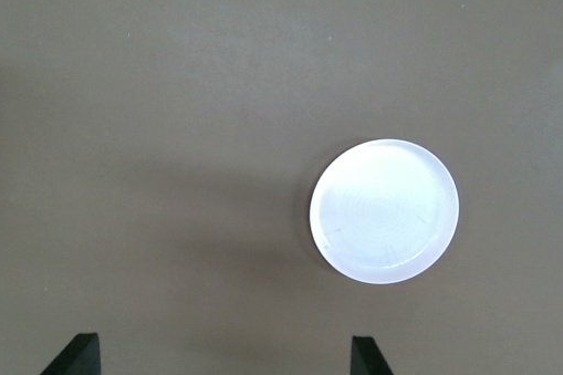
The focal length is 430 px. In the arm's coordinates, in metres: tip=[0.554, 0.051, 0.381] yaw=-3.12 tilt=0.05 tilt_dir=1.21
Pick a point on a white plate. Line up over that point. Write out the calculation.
White plate: at (384, 208)
Going straight down, the gripper lands at: (252, 189)
Error right in the image ≈ 0.167 m
Error up in the image ≈ -0.028 m
Image right, in the arm's axes = (cos(yaw), sin(yaw)) = (cos(-3.12), sin(-3.12)) = (-1.000, -0.022)
Image up, in the arm's axes = (-sin(yaw), cos(yaw)) = (0.022, -1.000)
Move = error right × image right + error up × image up = 0.167 × (-1.000, -0.022) + (-0.028) × (0.022, -1.000) = (-0.168, 0.024) m
Target = tip + move = (0.554, 0.051) + (-0.168, 0.024) = (0.386, 0.075) m
Distance to move = √((-0.168)² + 0.024²) = 0.170 m
Lined up before moving (within 0.02 m)? 0.170 ≥ 0.02, so no
